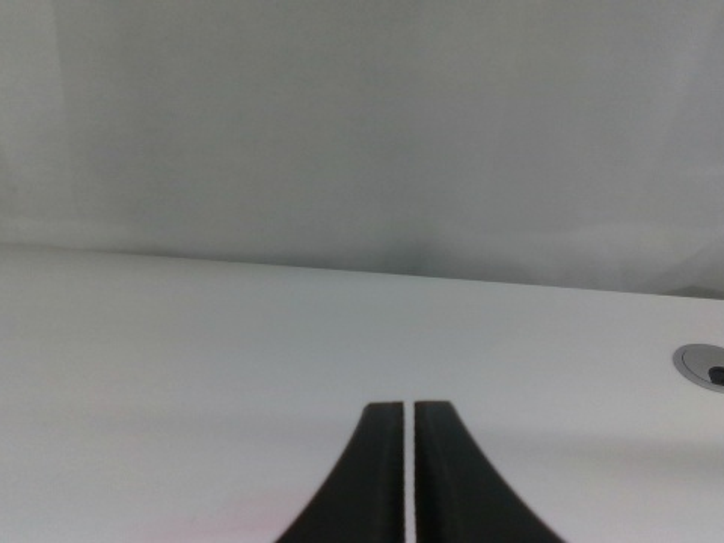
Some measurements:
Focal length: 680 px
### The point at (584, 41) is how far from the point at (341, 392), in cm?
around 30.7 centimetres

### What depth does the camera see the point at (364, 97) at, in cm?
around 52.1 centimetres

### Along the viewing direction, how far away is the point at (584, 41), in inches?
around 19.5 inches

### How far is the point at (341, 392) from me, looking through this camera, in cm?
around 43.4 centimetres

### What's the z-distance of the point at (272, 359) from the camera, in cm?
around 46.3 centimetres

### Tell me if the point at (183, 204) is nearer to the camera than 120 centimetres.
yep

